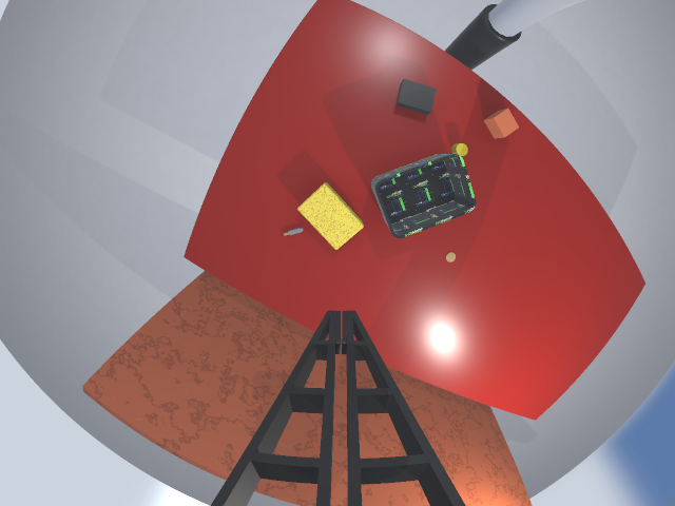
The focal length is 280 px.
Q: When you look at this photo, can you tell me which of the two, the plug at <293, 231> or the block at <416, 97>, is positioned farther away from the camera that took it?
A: The plug, I'd say.
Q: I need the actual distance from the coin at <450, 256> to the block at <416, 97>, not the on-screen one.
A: approx 30.4cm
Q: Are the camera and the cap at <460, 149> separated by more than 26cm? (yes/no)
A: Yes.
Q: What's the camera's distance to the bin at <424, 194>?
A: It's 48.1cm away.
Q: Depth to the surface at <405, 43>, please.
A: It's roughly 39.3cm from the lens.
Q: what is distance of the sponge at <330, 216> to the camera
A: Approximately 46.6cm.
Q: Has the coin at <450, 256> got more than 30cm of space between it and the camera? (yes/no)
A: Yes.
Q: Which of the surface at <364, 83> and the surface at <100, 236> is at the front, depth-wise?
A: It looks like the surface at <364, 83> is nearer.
